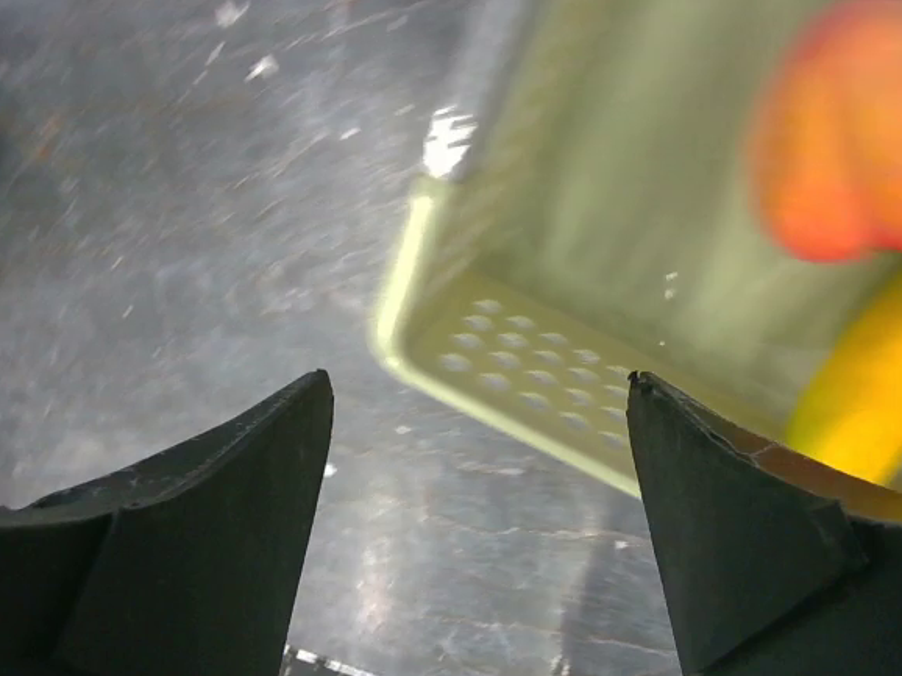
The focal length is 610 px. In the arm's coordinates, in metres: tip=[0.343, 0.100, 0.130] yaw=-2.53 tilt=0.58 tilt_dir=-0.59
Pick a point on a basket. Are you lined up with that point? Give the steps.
Basket: at (584, 245)
Going straight down, the gripper lands at: (544, 256)
Gap right in the picture ≈ 0.016 m
Gap up in the picture ≈ 0.006 m
Picture right, in the arm's axes = (cos(yaw), sin(yaw)) = (cos(-2.53), sin(-2.53)) = (-0.819, -0.574)
Picture up, in the arm's axes = (-sin(yaw), cos(yaw)) = (0.574, -0.819)
Move = gap right × picture right + gap up × picture up = 0.016 × (-0.819, -0.574) + 0.006 × (0.574, -0.819) = (-0.010, -0.014) m
Goal = tip + move = (0.343, 0.100) + (-0.010, -0.014) = (0.333, 0.086) m
Length of the move = √((-0.010)² + (-0.014)²) = 0.017 m
Lined up (within 0.02 m)? 0.017 < 0.02, so yes
